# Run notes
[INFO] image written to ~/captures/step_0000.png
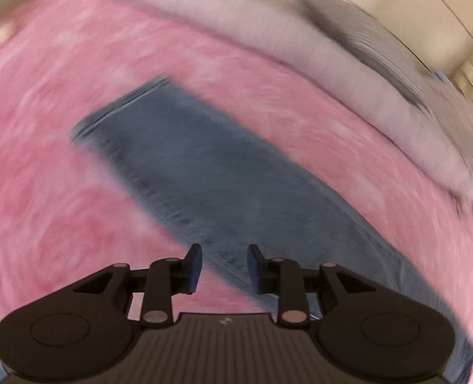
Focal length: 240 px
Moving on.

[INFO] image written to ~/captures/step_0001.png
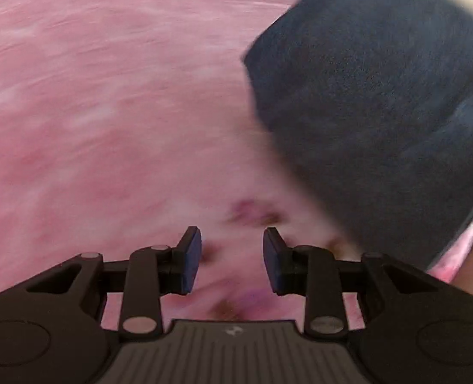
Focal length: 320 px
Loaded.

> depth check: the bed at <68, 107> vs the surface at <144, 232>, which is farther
The bed at <68, 107>.
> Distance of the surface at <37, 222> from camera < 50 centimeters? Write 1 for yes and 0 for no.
1
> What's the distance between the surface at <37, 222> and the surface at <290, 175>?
25.6 centimeters.
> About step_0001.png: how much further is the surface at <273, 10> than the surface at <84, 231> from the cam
51.2 centimeters.
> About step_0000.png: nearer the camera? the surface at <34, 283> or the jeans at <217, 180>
The surface at <34, 283>.
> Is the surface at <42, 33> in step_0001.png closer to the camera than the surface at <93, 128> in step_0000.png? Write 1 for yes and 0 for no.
0
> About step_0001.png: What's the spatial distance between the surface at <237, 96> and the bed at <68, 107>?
22.3 centimeters.
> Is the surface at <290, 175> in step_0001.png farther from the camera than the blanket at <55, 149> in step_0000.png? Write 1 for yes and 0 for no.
1
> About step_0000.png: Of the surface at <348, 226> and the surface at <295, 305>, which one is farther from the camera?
The surface at <348, 226>.
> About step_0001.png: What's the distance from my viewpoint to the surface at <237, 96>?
42.4 centimeters.
